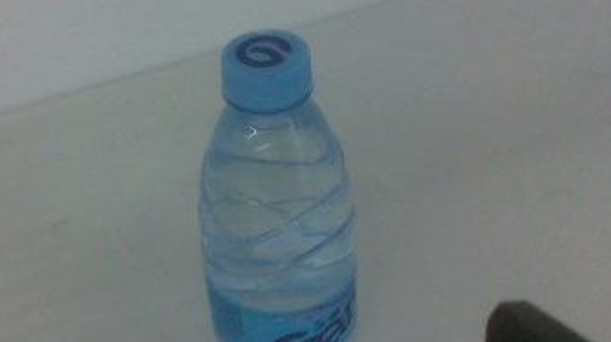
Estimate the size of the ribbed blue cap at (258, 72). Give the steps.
Physical span: about 3.0 cm
Opposite edges: (222, 72), (310, 72)
Span in pixels = 310 - 222 = 88 px
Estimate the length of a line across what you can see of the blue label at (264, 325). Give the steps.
Physical span: about 6.0 cm
Opposite edges: (215, 327), (352, 323)
Span in pixels = sqrt((352 - 215)^2 + (327 - 323)^2) = 137 px
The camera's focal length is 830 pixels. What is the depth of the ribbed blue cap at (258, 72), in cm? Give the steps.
Depth = focal length * physical span / span in pixels = 830 * 3.0 / 88 = 28.3 cm
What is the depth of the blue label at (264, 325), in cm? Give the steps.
Depth = focal length * physical span / span in pixels = 830 * 6.0 / 137 = 36.4 cm
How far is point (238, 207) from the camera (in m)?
0.308
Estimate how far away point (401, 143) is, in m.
0.516
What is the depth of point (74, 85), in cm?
55.5
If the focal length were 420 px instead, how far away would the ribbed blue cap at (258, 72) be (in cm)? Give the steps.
Depth = focal length * physical span / span in pixels = 420 * 3.0 / 88 = 14.3 cm
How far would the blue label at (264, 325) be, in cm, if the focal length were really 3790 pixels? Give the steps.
Depth = focal length * physical span / span in pixels = 3790 * 6.0 / 137 = 166.0 cm
